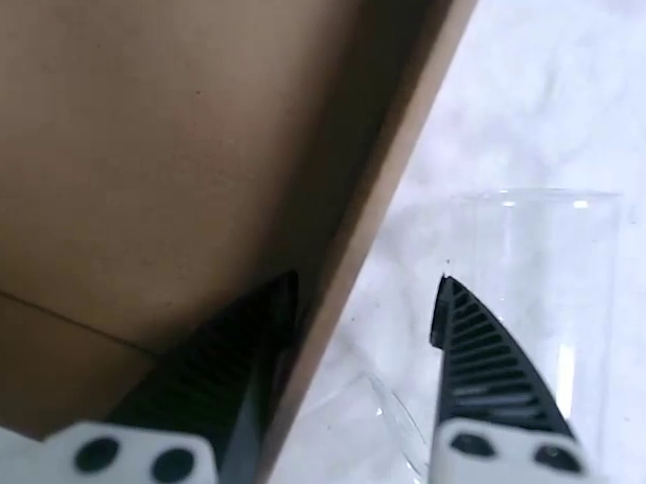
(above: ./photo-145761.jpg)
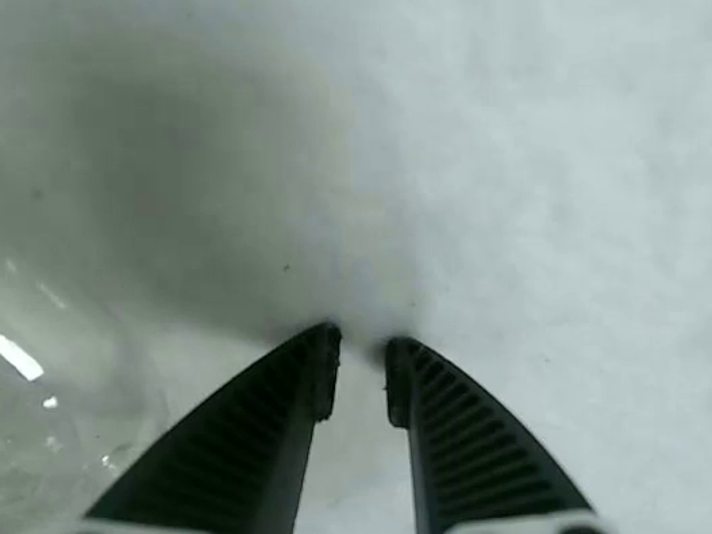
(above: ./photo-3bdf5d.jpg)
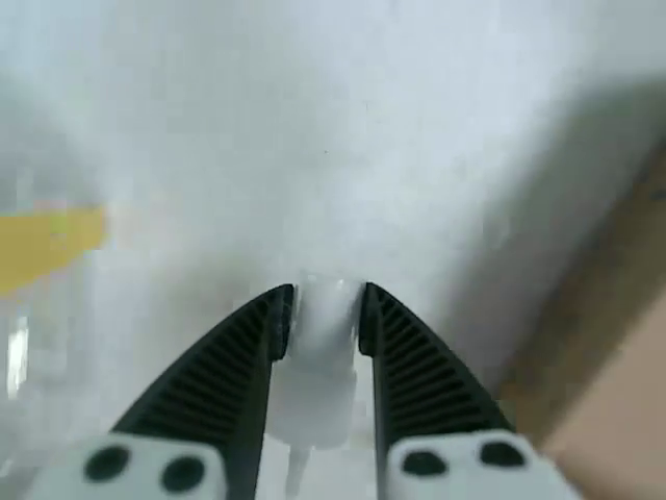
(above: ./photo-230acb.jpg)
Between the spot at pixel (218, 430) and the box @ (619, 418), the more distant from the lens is the box @ (619, 418).
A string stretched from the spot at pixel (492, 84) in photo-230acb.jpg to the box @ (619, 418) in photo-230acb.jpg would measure 13 cm.
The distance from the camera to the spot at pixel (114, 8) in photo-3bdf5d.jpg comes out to 10 cm.
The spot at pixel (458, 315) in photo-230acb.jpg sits 18 cm from the camera.
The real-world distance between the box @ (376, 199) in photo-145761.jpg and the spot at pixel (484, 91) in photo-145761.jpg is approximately 7 cm.
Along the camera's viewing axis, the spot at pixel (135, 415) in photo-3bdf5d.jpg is 15 cm out.
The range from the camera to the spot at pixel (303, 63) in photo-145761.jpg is 14 cm.
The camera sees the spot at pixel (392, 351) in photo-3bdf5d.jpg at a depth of 13 cm.
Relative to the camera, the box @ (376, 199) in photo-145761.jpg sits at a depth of 10 cm.
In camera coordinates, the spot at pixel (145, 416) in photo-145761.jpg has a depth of 9 cm.
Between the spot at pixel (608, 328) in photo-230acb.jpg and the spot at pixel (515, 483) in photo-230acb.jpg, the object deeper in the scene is the spot at pixel (608, 328) in photo-230acb.jpg.
